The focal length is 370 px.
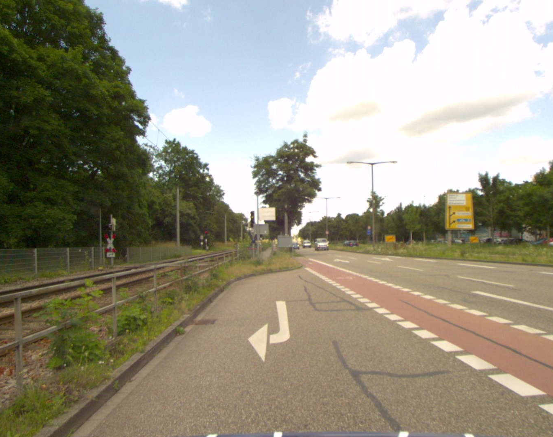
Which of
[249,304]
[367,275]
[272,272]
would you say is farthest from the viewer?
[272,272]

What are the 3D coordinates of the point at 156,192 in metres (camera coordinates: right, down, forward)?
(-17.82, -3.76, 56.08)

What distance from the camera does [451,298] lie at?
9.61 metres

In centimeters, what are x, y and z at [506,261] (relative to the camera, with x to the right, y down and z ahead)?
(1188, 222, 1897)

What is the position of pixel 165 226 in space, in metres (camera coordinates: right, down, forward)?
(-17.11, 1.34, 57.95)

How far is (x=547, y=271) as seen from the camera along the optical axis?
15130 mm

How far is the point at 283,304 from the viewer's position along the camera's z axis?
9.89 metres

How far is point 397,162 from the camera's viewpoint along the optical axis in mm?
42020

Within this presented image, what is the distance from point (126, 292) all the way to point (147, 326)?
7556 millimetres

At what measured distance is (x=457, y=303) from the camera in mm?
8955

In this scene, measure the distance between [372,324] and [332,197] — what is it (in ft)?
227

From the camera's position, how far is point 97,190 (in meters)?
26.4

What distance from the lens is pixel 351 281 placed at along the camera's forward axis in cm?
1422

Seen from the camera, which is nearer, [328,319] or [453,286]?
[328,319]

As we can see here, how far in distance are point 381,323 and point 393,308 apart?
159cm

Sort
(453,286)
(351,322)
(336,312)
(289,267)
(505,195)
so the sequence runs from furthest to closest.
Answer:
(505,195), (289,267), (453,286), (336,312), (351,322)

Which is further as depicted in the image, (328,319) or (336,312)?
(336,312)

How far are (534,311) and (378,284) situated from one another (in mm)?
5773

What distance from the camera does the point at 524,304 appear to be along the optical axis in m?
8.40

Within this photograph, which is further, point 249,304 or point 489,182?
point 489,182

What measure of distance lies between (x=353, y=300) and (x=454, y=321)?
3.16 meters

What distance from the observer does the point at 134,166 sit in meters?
26.8

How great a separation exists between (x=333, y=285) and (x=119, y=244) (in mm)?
22661
